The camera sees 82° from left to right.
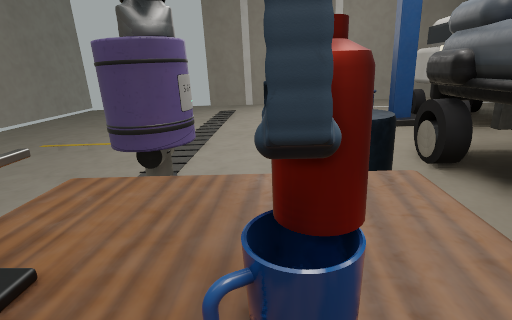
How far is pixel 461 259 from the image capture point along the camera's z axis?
1.102ft

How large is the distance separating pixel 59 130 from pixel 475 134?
7500 millimetres

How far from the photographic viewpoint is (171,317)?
277mm

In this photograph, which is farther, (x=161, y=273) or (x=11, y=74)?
(x=11, y=74)

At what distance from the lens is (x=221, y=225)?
1.432ft

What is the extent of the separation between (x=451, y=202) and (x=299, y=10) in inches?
18.16

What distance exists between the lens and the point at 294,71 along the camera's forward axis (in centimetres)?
14.6

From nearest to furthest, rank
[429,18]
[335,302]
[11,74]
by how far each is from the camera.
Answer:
[335,302]
[11,74]
[429,18]

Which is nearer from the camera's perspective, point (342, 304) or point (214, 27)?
point (342, 304)

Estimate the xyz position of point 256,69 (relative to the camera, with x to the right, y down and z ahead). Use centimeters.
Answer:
(1.5, -266.0, 868.7)

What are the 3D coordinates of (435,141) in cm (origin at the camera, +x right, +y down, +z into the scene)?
(174.7, -18.0, 287.7)

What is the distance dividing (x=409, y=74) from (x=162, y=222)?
531.6 centimetres

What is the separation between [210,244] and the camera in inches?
15.36

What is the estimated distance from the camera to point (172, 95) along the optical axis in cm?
93.1

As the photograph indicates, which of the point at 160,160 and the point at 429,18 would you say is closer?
the point at 160,160

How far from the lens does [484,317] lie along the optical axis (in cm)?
26.0

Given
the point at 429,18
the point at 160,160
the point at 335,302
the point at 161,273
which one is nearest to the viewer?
the point at 335,302

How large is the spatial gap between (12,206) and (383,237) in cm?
317.0

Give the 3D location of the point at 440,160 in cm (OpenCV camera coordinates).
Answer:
(180.7, 0.5, 289.5)

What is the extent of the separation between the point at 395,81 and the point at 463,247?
516.1cm

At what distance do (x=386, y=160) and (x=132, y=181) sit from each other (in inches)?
56.37

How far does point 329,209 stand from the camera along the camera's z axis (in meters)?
0.197

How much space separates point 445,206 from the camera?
0.458 meters
